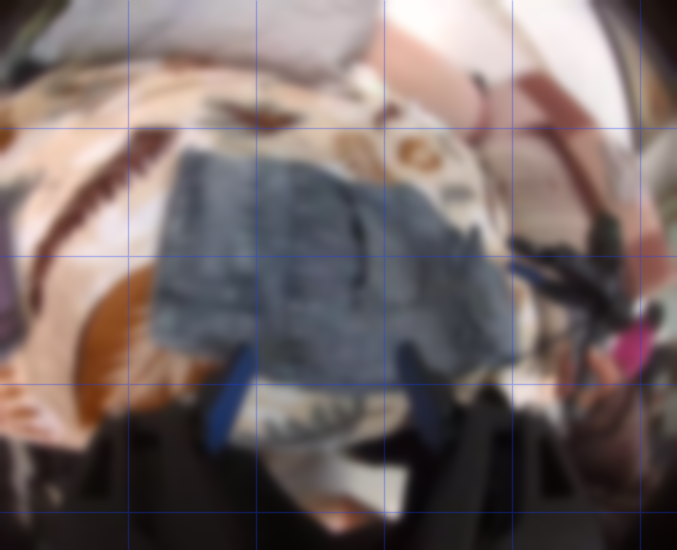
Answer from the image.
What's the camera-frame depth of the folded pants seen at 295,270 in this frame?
The folded pants seen at 295,270 lie at roughly 178 millimeters from the camera.
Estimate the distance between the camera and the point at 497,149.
The picture puts the point at 497,149 at a depth of 619 millimeters.
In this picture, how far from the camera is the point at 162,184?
By my estimate, the point at 162,184 is 184 millimeters from the camera.
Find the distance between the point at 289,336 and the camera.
Relative to the camera, the point at 289,336 sits at a depth of 170 millimeters.
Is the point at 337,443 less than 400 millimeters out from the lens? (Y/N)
Y
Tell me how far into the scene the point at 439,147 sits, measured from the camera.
The camera depth at the point at 439,147 is 539 millimeters.
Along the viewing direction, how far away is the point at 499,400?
The point at 499,400 lies at roughly 309 millimeters from the camera.
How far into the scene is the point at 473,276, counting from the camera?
The range from the camera to the point at 473,276 is 302 millimeters.
